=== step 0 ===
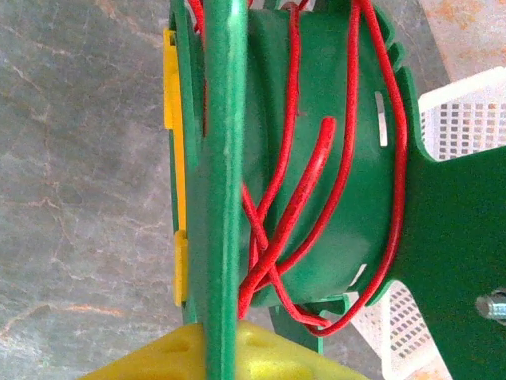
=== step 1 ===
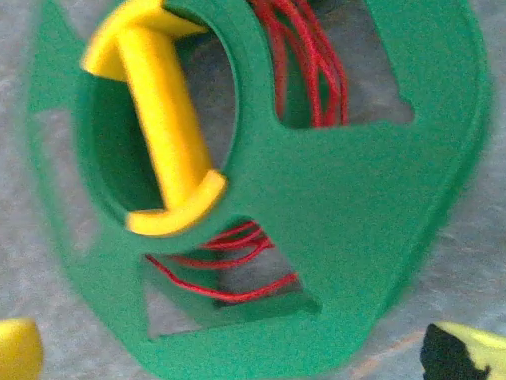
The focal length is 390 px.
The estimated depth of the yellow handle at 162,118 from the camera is 0.18m.
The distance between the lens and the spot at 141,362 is 0.20m.
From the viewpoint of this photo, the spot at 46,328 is 0.35m away.
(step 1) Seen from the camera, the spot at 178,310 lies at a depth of 0.28m.
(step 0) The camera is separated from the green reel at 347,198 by 0.13m.
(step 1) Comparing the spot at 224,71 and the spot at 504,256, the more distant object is the spot at 224,71.
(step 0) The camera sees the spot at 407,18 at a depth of 0.51m.
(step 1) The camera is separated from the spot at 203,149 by 0.18m.
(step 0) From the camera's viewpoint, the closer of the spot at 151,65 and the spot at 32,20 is the spot at 32,20.
